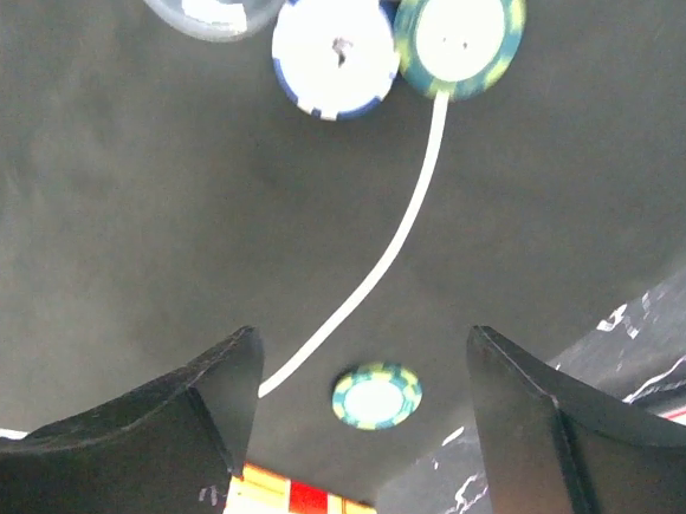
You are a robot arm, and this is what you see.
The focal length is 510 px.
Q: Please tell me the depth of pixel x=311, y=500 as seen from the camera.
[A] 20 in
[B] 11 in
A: B
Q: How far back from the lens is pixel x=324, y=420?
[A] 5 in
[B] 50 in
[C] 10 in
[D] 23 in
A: C
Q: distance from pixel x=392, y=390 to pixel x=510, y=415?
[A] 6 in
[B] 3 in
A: A
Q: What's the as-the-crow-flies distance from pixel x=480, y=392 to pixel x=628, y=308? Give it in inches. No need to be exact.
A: 5 in.
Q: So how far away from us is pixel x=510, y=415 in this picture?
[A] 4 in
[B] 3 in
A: A
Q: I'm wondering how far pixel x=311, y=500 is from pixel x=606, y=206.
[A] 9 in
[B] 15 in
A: A
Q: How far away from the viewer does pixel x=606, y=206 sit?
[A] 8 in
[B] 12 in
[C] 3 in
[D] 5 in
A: A
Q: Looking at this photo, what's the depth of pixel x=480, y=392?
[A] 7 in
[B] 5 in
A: B
